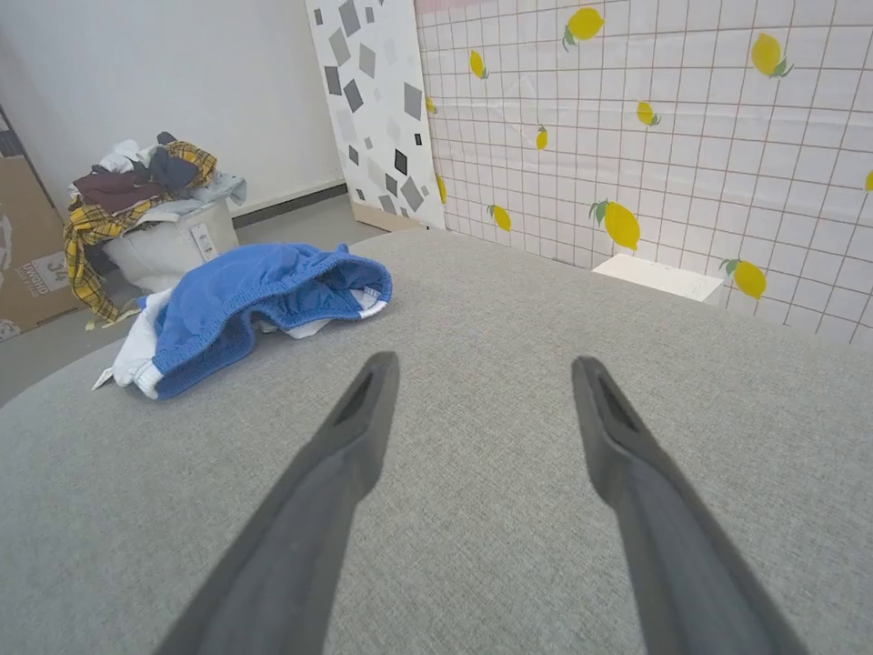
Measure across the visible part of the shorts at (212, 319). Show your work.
True size ≈ 21.9 cm
Edges: (115, 359), (365, 257)
Size in pixels = sqrt((365 - 115)^2 + (359 - 257)^2) = 270 px
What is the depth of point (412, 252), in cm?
50.8
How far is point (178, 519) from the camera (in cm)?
23.1
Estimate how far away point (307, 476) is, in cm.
7.7
